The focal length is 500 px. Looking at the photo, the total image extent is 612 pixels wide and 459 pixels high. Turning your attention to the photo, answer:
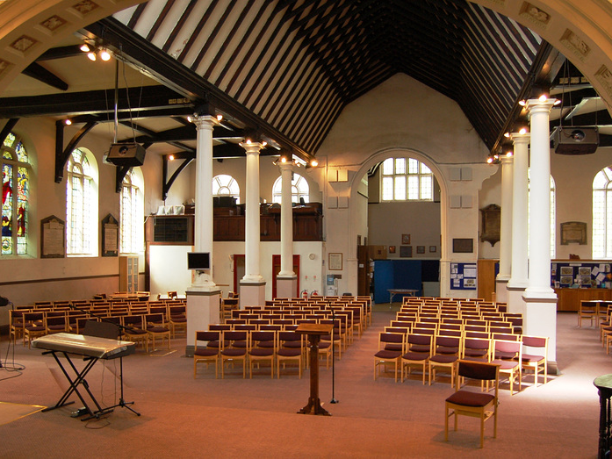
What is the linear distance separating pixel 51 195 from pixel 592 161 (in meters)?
19.5

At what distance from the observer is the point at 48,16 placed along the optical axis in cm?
431

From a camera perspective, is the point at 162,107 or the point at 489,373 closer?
the point at 489,373

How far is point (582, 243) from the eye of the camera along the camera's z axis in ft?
64.3

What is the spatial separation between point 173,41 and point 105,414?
624cm

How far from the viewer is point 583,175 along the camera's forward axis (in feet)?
64.5

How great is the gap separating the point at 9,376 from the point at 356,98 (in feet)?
52.6

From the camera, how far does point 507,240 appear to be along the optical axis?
15811 mm

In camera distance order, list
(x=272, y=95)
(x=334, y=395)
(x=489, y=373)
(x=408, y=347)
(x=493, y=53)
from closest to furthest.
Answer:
(x=489, y=373) < (x=334, y=395) < (x=408, y=347) < (x=493, y=53) < (x=272, y=95)

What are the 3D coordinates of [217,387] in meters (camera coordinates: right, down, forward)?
(-1.39, 2.48, 7.85)

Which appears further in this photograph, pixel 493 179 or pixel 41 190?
pixel 493 179

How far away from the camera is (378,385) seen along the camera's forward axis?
7973mm

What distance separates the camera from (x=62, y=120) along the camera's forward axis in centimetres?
1546

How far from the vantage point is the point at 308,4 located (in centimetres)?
1158

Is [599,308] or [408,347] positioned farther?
[599,308]

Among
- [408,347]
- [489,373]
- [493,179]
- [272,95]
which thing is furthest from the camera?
[493,179]

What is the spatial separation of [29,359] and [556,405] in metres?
9.30

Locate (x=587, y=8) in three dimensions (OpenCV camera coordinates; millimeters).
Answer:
(1927, -1513, 3459)

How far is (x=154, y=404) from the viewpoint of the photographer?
6.46m

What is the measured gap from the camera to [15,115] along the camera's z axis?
41.0 ft

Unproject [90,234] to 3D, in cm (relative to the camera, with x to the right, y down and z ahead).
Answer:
(-752, 18, 1739)

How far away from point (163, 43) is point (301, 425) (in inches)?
263

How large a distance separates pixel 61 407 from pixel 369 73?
1591 centimetres
